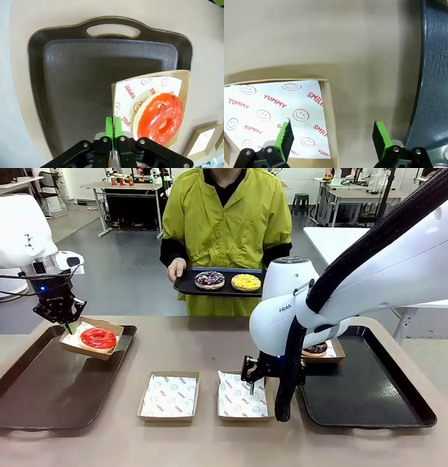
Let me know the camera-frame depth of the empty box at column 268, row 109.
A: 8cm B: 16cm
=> B
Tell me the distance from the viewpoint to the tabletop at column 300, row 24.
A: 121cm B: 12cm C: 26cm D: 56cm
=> B
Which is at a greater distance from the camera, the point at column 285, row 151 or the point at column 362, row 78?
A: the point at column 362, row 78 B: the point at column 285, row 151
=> A
